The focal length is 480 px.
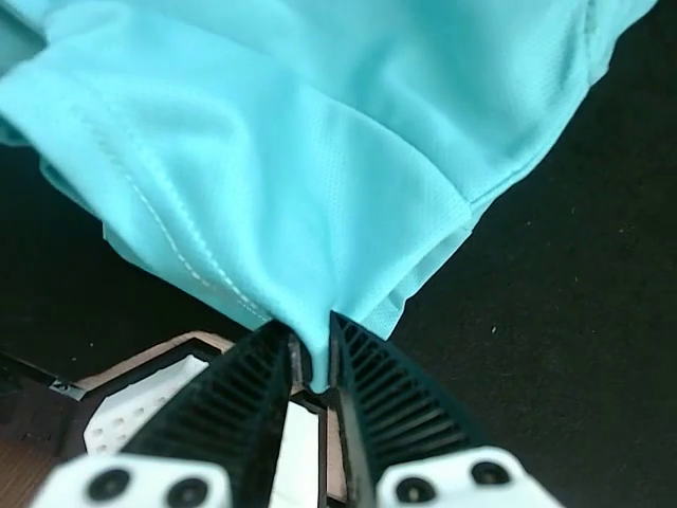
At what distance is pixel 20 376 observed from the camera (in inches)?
8.24

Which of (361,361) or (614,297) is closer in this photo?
(361,361)

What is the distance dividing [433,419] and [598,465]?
19.0cm

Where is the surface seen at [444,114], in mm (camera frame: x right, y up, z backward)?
(35, 42, -151)

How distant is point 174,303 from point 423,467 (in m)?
0.15

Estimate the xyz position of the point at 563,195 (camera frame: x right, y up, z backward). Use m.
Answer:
(0.090, 0.020, -0.188)

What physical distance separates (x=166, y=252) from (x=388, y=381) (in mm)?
68

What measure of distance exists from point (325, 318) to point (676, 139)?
0.15 m

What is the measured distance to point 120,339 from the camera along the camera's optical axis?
0.21 meters

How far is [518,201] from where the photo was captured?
0.619ft

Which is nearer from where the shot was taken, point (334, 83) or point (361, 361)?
point (361, 361)

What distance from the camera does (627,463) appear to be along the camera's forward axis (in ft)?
0.75

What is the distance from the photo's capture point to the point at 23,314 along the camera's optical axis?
0.20 m

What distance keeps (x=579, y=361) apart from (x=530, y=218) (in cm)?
7.2

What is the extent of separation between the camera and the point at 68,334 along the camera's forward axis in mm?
209

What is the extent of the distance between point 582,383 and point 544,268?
61 millimetres

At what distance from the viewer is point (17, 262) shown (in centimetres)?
19.8

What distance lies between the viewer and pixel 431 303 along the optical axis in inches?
7.98

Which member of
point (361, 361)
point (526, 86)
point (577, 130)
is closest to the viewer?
point (361, 361)

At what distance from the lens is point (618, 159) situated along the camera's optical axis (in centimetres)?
18.4

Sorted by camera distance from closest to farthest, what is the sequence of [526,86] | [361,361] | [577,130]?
1. [361,361]
2. [526,86]
3. [577,130]

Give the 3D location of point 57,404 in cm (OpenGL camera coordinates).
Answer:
(-12.1, -6.9, -21.2)

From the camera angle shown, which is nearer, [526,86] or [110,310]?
[526,86]
